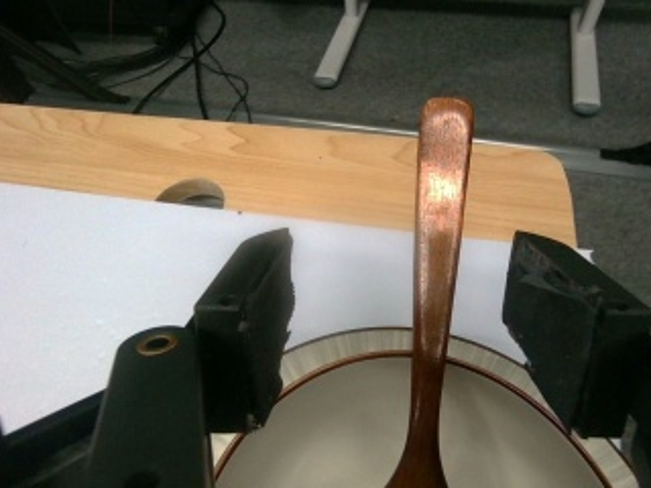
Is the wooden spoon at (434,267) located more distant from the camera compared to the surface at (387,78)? no
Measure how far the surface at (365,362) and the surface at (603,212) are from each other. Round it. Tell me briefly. Best guess: 109cm.
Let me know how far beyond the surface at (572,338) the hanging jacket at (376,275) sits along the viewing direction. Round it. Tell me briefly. The camera can't see the hanging jacket from here.
